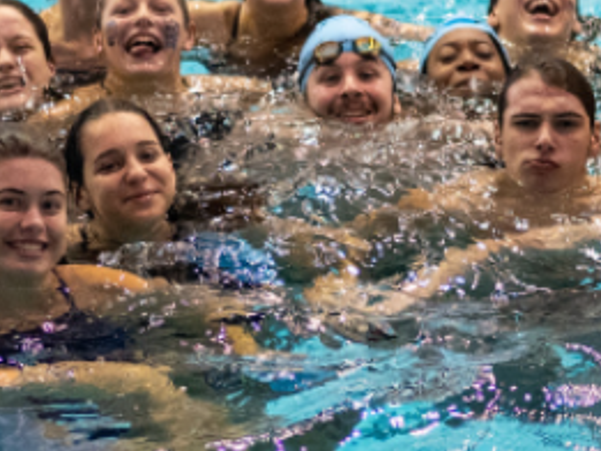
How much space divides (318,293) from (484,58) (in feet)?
5.36

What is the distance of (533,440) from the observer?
16.6 ft

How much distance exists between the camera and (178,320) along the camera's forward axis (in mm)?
5392

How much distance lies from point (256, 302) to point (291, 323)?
13cm

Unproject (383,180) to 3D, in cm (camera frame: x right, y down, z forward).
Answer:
(27, -15, 639)

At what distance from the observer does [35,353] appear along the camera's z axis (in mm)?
5073

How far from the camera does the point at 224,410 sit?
5080mm

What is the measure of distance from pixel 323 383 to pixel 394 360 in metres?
0.23

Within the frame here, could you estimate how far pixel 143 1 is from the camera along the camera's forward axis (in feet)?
22.9

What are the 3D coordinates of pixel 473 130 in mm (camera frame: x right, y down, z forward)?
(602, -338, 6722)

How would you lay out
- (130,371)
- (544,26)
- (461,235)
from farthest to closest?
(544,26) > (461,235) > (130,371)

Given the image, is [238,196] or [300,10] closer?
[238,196]

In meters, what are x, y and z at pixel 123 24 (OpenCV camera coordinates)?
(-0.66, -0.75, 6.96)

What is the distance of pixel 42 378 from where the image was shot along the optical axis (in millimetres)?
4914

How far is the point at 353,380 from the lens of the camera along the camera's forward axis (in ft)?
17.3

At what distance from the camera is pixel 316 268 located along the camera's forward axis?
590 cm

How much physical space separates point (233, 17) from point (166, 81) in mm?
1002

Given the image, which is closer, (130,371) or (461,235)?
(130,371)

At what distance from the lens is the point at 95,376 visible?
494cm

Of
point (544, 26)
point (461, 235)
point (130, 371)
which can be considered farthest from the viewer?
point (544, 26)

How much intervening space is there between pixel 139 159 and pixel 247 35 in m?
2.34

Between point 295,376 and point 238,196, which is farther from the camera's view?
point 238,196

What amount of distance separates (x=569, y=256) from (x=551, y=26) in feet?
6.10
